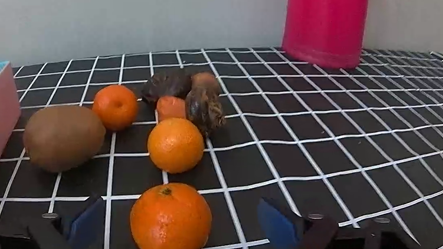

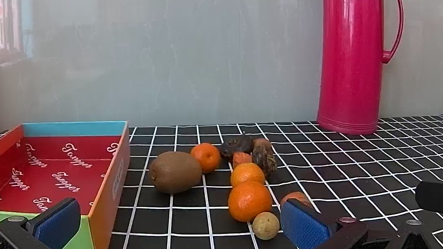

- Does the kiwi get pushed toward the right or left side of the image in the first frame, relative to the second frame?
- Left
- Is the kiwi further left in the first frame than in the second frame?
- Yes
